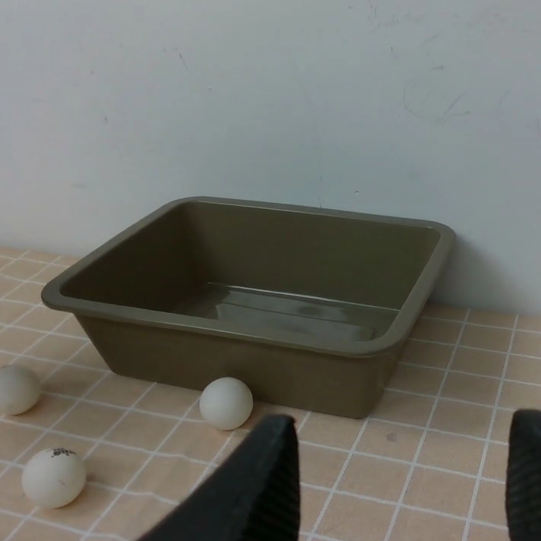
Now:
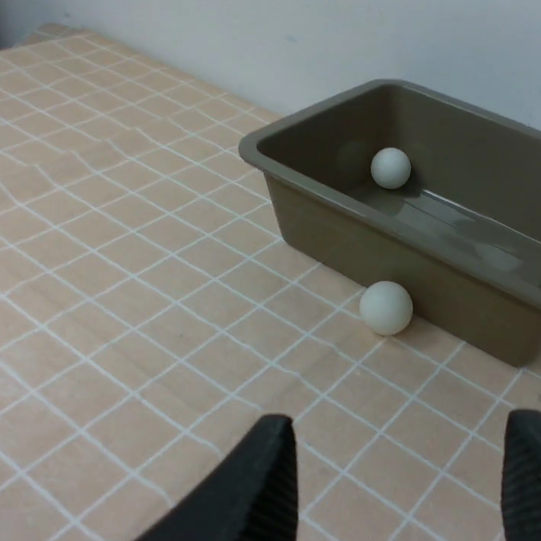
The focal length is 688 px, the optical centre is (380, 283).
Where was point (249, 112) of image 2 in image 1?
[54, 262]
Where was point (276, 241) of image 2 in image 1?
[105, 375]
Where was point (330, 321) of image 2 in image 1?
[175, 433]
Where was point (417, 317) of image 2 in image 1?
[259, 402]
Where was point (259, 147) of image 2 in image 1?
[62, 290]
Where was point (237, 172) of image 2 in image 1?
[52, 322]
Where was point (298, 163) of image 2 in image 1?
[109, 295]
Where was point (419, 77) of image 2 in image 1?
[209, 190]
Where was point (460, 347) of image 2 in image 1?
[306, 417]
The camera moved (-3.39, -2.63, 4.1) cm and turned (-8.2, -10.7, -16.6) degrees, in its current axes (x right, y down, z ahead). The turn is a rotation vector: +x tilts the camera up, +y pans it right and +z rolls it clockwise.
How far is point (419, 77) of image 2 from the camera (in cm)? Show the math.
Same point in image 1: (209, 190)
Lens distortion: small
Corrected for the turn = (209, 190) rotated by (8.2, 10.7, 16.6) degrees = (384, 64)
Shift in x = 384 - 419 = -35 px
Pixels from centre = 384 - 380 = 4 px
Depth = (focal length × move right - pixels from centre × move ahead) / shift = (688 × (-3.39) - 4 × 4.1) / (-35) = (-2332.32 - 16.4) / (-35) = -2348.72 / (-35) = 67.1 cm
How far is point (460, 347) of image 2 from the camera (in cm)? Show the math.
Same point in image 1: (306, 417)
Lens distortion: small
Corrected for the turn = (306, 417) rotated by (8.2, 10.7, 16.6) degrees = (413, 310)
Shift in x = 413 - 460 = -47 px
Pixels from centre = 413 - 380 = 33 px
Depth = (focal length × move right - pixels from centre × move ahead) / shift = (688 × (-3.39) - 33 × 4.1) / (-47) = (-2332.32 - 135.3) / (-47) = -2467.62 / (-47) = 52.5 cm
